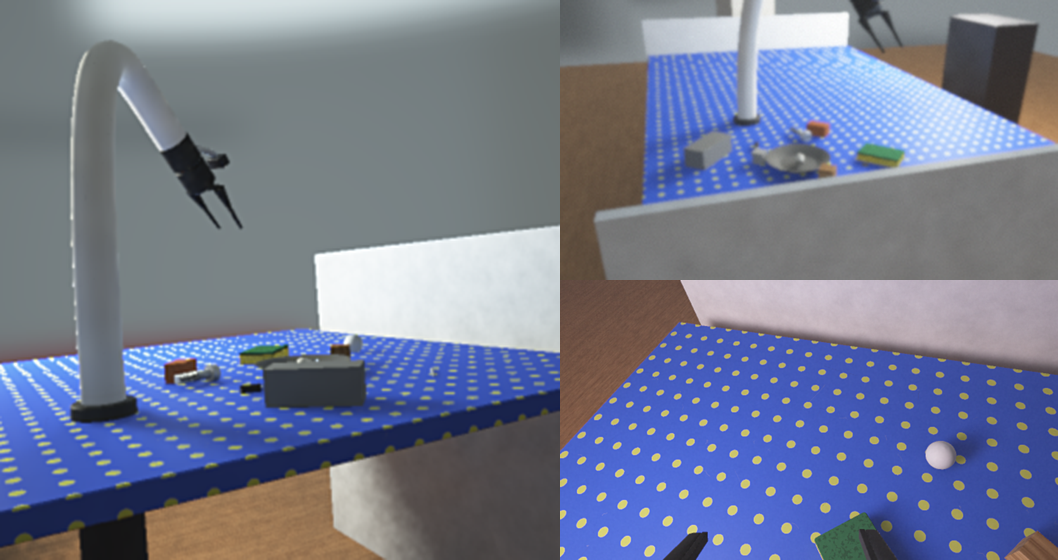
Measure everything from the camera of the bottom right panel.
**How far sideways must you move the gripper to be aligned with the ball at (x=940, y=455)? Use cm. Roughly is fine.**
19cm to the right.

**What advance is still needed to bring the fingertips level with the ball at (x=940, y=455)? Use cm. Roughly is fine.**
Approx. 28cm.

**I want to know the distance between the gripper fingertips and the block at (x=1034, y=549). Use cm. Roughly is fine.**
Approx. 34cm.

